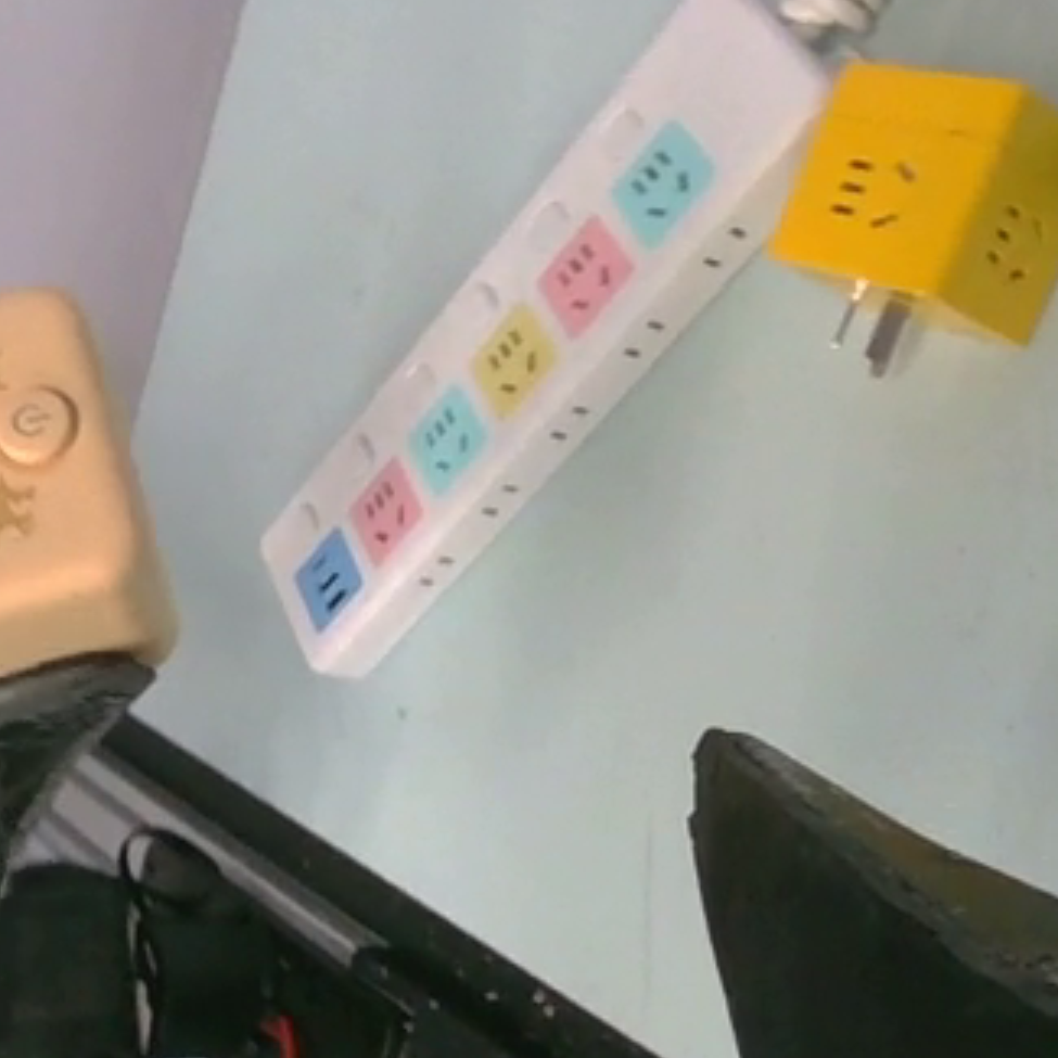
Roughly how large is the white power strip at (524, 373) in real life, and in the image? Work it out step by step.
Physical size ≈ 29.5 cm
Opposite edges: (307, 649), (789, 38)
Apparent size = sqrt((789 - 307)^2 + (649 - 38)^2) = 778 px
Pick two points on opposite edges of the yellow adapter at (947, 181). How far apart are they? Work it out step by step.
Physical size ≈ 8.0 cm
Opposite edges: (869, 364), (991, 80)
Apparent size = sqrt((991 - 869)^2 + (364 - 80)^2) = 309 px
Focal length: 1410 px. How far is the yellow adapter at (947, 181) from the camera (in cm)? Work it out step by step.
Depth = focal length * physical size / apparent size = 1410 * 8.0 / 309 = 36.5 cm
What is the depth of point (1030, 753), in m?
0.388
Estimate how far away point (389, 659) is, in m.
0.603
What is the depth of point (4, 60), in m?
0.777
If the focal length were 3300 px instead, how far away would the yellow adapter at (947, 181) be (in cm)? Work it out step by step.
Depth = focal length * physical size / apparent size = 3300 * 8.0 / 309 = 85.4 cm
